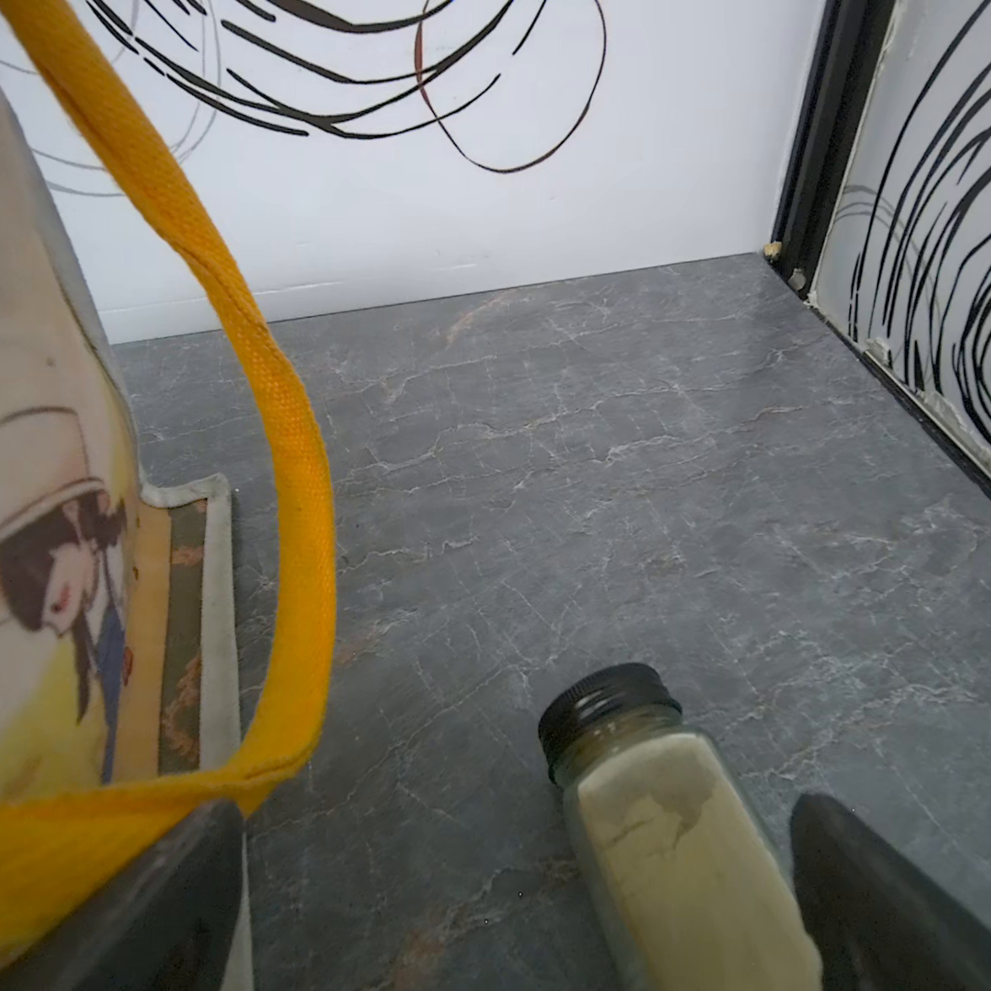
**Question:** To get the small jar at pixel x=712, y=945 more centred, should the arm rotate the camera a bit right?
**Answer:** yes

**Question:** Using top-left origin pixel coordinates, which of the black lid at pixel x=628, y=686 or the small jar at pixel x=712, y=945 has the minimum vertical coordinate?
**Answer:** the black lid

